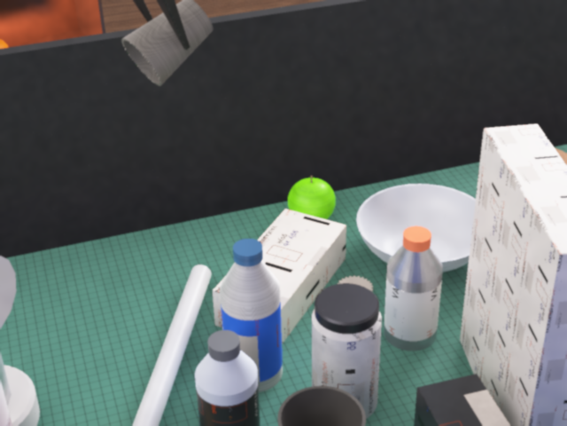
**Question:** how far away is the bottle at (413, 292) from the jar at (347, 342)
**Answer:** about 0.14 m

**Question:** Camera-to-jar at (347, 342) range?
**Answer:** about 0.91 m

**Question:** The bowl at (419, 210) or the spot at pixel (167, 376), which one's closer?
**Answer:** the spot at pixel (167, 376)

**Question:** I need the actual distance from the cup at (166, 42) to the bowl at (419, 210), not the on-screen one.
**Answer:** about 0.40 m

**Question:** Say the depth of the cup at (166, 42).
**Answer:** about 1.11 m

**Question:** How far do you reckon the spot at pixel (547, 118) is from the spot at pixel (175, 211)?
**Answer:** about 0.63 m

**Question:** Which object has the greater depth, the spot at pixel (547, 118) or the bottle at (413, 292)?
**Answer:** the spot at pixel (547, 118)

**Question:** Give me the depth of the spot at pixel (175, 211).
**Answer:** about 1.42 m

